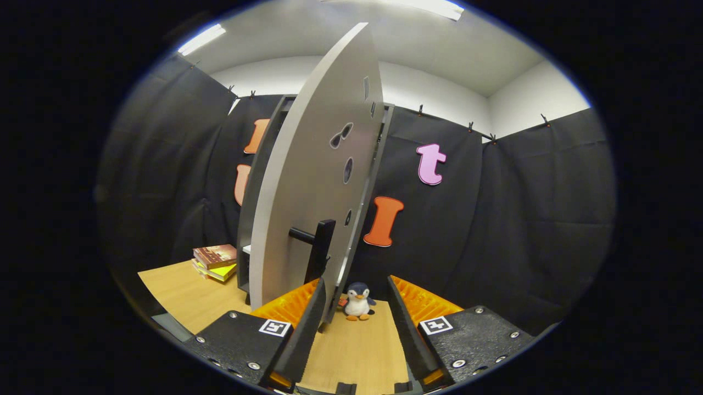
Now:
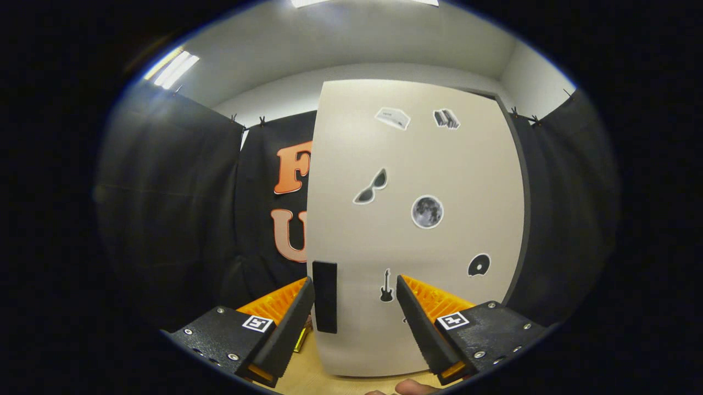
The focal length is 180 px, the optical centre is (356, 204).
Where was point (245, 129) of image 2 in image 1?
[237, 98]
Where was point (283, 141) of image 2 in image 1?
[262, 113]
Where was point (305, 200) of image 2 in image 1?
[266, 161]
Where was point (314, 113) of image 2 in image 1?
[295, 95]
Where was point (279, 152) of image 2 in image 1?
[256, 122]
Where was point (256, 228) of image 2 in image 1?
[222, 178]
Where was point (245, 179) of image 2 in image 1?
[225, 138]
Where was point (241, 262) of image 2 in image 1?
[204, 205]
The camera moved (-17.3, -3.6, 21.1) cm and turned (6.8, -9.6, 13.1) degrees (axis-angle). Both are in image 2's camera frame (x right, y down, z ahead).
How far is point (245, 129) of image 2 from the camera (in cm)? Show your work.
In image 1: (237, 98)
Lens distortion: too large to triangulate
Depth by eye ≈ 87.0 cm
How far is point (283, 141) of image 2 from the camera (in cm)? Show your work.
In image 1: (262, 113)
Lens distortion: too large to triangulate
Depth by eye ≈ 79.2 cm
